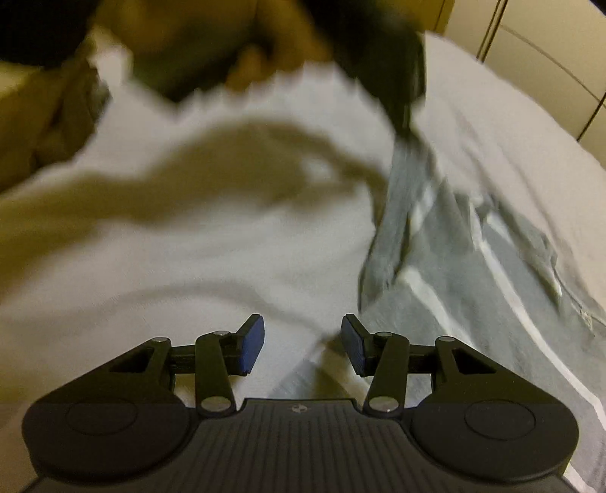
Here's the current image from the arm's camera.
### What's the camera depth reading for the spot at pixel (245, 266)?
~204mm

### Depth ordering question: the spot at pixel (222, 116) in front of the spot at pixel (416, 283) relative to the camera? True or false?
false

### Estimate the distance between the camera and the spot at pixel (399, 41).
~119mm

### please estimate depth for the spot at pixel (171, 186)
~229mm

